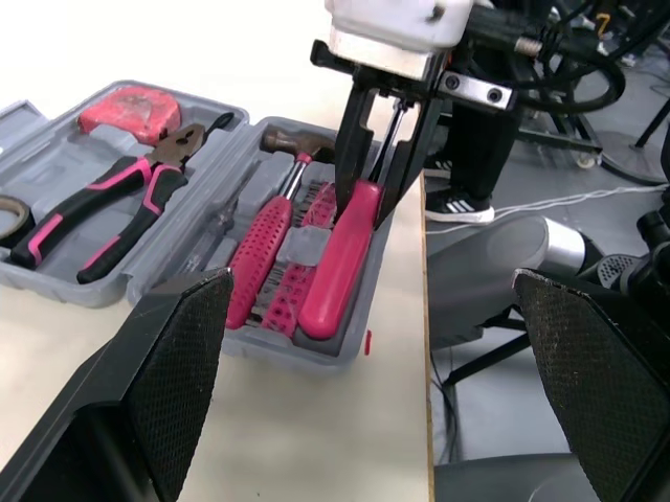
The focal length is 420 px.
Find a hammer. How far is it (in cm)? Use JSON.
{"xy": [262, 245], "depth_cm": 24.1}
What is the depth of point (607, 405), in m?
0.068
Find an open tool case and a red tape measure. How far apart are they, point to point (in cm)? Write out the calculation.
Open tool case: pixel (58, 290), depth ~ 20.8 cm
Red tape measure: pixel (130, 107), depth ~ 31.4 cm
Offset in the image plane ~ 12.9 cm
Depth offset = 31.4 - 20.8 = 10.6 cm
Straight-line distance = sqrt(offset in the image plane**2 + depth offset**2) = sqrt(12.9**2 + 10.6**2) = 16.7 cm
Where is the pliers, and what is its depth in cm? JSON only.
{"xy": [153, 206], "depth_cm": 25.3}
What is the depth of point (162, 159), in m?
0.286
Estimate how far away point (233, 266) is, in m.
0.231
